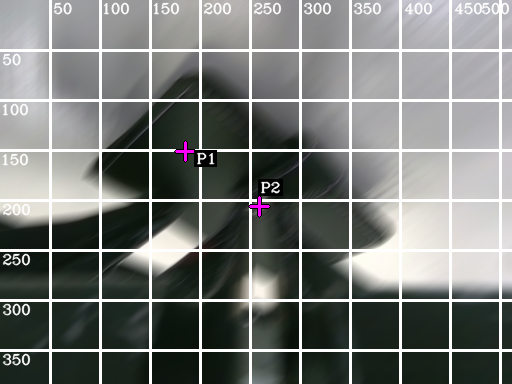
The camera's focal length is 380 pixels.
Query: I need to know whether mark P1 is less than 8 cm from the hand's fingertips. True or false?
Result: true
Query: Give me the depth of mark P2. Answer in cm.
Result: 14.3 cm
